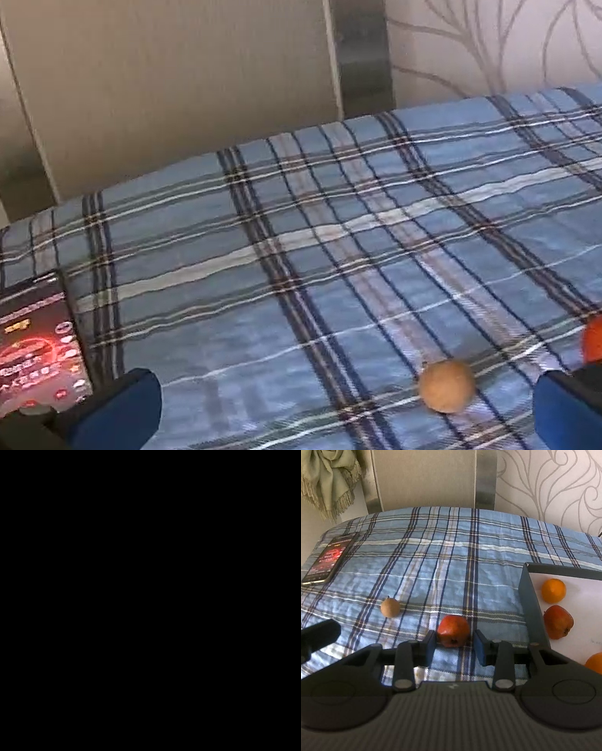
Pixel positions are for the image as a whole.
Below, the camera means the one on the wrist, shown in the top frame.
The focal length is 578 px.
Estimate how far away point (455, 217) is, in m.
0.371
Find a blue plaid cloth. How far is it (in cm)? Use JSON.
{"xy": [318, 236], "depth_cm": 36.8}
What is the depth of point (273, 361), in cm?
27.8
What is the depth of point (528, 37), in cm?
65.0
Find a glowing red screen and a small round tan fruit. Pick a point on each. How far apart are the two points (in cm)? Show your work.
Glowing red screen: at (28, 355), depth ≈ 28.4 cm
Small round tan fruit: at (447, 386), depth ≈ 23.2 cm
Difference across the image ≈ 22.1 cm
Depth difference = 28.4 - 23.2 = 5.2 cm
Straight-line distance = sqrt(difference across the image^2 + depth difference^2) = sqrt(22.1^2 + 5.2^2) = 22.7 cm
